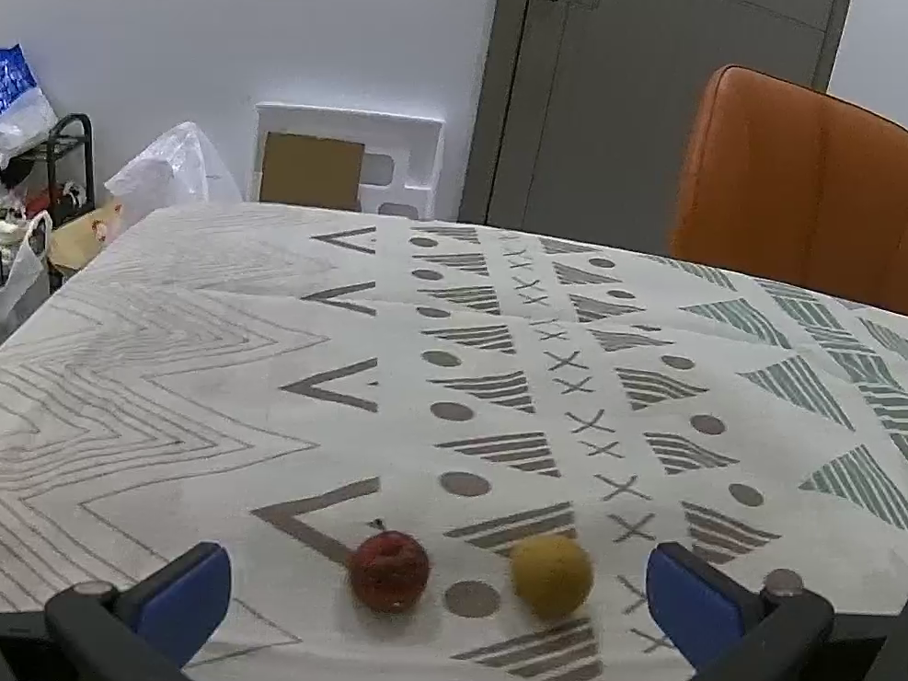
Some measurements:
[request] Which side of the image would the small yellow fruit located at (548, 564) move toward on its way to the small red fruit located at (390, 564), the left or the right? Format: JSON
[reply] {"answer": "left"}
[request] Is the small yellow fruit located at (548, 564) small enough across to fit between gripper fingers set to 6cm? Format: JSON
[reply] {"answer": true}
